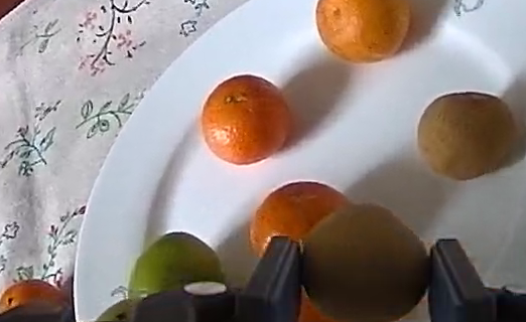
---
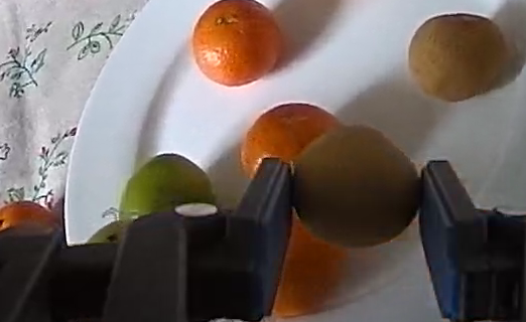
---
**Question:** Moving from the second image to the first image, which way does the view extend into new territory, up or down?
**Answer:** up

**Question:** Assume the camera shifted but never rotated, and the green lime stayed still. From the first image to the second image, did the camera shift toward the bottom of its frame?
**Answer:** yes

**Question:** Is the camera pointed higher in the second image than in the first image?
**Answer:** no

